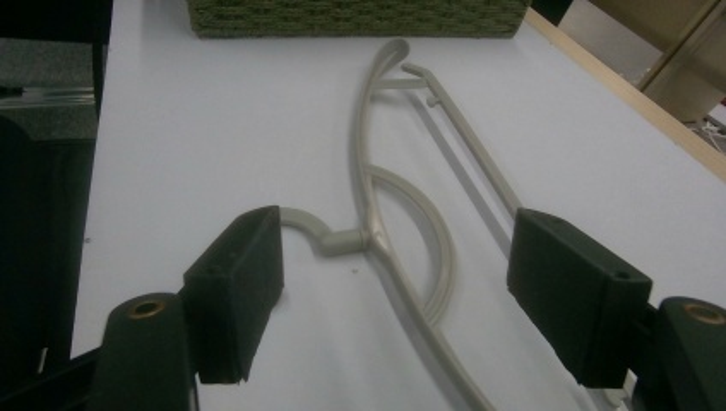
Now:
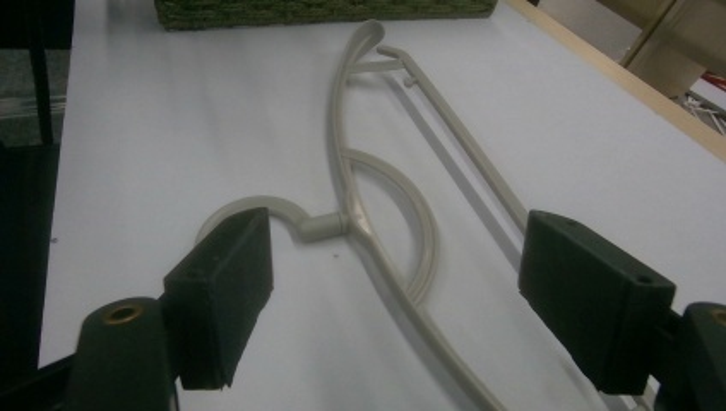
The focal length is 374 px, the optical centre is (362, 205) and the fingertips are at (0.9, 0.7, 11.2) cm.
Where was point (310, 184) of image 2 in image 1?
[332, 198]
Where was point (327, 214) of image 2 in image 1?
[348, 230]
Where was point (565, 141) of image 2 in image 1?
[582, 166]
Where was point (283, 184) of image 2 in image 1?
[306, 197]
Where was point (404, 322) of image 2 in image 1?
[419, 341]
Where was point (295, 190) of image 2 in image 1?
[317, 204]
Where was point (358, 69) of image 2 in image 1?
[383, 85]
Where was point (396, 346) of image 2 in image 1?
[410, 365]
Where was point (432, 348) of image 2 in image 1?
[445, 369]
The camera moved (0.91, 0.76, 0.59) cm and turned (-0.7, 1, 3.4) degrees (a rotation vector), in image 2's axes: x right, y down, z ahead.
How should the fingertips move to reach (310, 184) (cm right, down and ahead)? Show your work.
Match in image 1: (332, 198)
Lens distortion: small
With the camera's turn undone = (332, 198) rotated by (0.7, -1, -3.4) degrees = (325, 195)
Disparity in x = 325 - 310 = 15 px
Pixels from centre = 325 - 362 = -37 px
Depth = (focal length * move right - pixels from centre * move ahead) / disparity = (374 * 0.91 - (-37) * 0.59) / 15 = (340.34 - (-21.83)) / 15 = 362.17 / 15 = 24.1 cm
Right of the camera = (x - centre x) * depth / focal length = (310 - 362) * 24.1 / 374 = -3.4 cm
Down from the camera = (y - centre y) * depth / focal length = (184 - 205) * 24.1 / 374 = -1.4 cm
From the fingertips = (right, down, depth) - fingertips = (-3.4, -1.4, 24.1) - (0.9, 0.7, 11.2) = (-4.3, -2.1, 12.9) cm
Would the fingertips close on that exact spot? no
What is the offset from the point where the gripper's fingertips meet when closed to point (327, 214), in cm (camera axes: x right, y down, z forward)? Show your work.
Match in image 1: (348, 230)
Lens distortion: small
With the camera's turn undone = (348, 230) rotated by (0.7, -1, -3.4) degrees = (343, 226)
Disparity in x = 343 - 327 = 16 px
Pixels from centre = 343 - 362 = -19 px
Depth = (focal length * move right - pixels from centre * move ahead) / disparity = (374 * 0.91 - (-19) * 0.59) / 16 = (340.34 - (-11.21)) / 16 = 351.55 / 16 = 22.0 cm
Right of the camera = (x - centre x) * depth / focal length = (327 - 362) * 22.0 / 374 = -2.1 cm
Down from the camera = (y - centre y) * depth / focal length = (214 - 205) * 22.0 / 374 = 0.5 cm
From the fingertips = (right, down, depth) - fingertips = (-2.1, 0.5, 22.0) - (0.9, 0.7, 11.2) = (-3.0, -0.2, 10.8) cm
Would the fingertips close on that exact spot? no
